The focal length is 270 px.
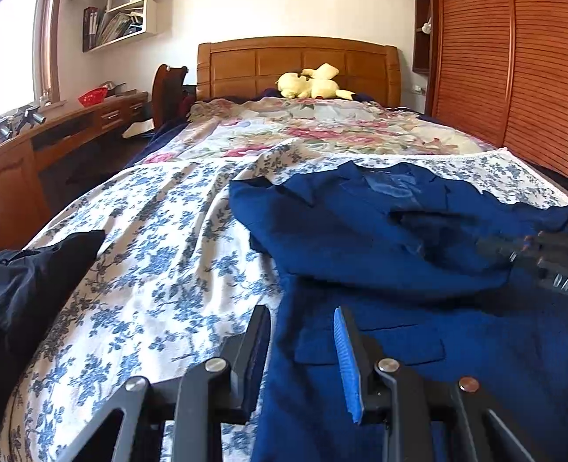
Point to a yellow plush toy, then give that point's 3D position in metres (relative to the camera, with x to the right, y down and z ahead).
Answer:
(310, 81), at (0.157, -0.967, 1.542)

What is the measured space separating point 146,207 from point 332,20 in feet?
6.27

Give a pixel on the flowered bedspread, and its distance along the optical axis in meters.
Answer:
(166, 259), 0.345 meters

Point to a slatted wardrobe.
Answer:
(548, 83)

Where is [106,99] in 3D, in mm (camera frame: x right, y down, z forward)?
(-1232, -909, 1386)

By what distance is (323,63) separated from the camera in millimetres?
1613

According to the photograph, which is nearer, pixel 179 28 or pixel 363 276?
pixel 363 276

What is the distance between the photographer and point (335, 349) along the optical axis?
20.0 centimetres

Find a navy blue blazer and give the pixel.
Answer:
[394,259]

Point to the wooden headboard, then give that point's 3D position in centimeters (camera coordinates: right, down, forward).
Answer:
(297,61), at (7.4, -117.6, 160.3)

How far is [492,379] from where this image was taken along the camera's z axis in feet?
0.47

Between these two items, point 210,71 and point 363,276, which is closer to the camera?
point 363,276

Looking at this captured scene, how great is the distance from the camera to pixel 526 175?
0.56 m

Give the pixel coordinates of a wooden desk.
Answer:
(21,162)

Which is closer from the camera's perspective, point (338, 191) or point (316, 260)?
point (316, 260)

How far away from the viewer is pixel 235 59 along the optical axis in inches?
62.14

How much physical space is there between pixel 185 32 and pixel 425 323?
2174mm

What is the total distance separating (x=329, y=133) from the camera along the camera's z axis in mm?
1014

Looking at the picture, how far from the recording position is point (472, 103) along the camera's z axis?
1.08 metres

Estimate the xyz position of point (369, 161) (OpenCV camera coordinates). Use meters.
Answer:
(0.226, -0.188, 0.681)

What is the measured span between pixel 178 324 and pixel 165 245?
6.11 inches

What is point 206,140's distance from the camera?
0.93m

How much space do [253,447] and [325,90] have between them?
5.729ft
